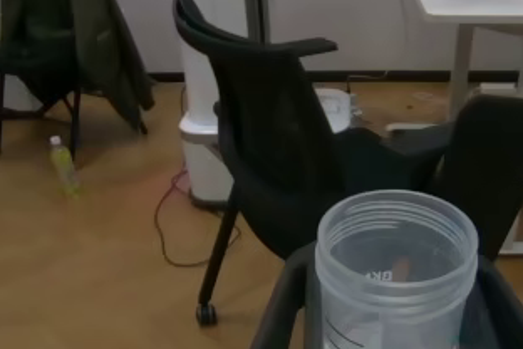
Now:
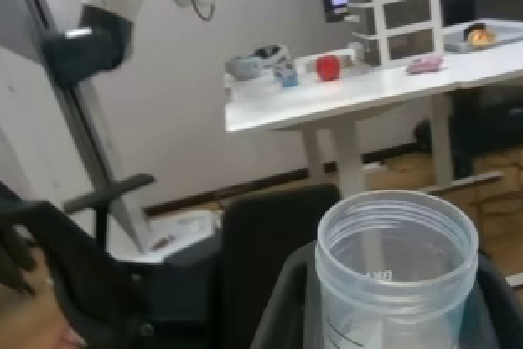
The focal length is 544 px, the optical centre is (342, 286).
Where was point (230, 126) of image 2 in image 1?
[427, 8]
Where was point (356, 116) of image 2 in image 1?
out of view
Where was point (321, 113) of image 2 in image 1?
out of view
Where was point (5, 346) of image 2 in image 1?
[117, 179]
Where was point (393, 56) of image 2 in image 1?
out of view
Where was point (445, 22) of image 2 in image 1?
out of view
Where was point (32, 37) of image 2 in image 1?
out of view
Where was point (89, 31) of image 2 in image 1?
out of view
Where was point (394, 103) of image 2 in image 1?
out of view
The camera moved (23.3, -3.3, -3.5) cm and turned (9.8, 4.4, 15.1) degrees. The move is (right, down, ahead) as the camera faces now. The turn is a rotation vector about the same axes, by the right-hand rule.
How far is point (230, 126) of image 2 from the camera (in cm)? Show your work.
Same point in image 1: (427, 8)
Lens distortion: small
With the camera's turn undone = (427, 8) rotated by (-9.8, -4.4, -15.1) degrees = (323, 111)
Shift in x = 323 − 230 = 93 px
Pixels from centre = 323 − 342 = -19 px
Depth = (focal length × move right − pixels from centre × move ahead) / shift = (544 × 23.3 − (-19) × (-3.5)) / 93 = (12675.2 − 66.5) / 93 = 12608.7 / 93 = 135.6 cm
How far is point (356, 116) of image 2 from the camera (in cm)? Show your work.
Same point in image 1: out of view, so can't triangulate
Estimated depth ≈ 141.9 cm
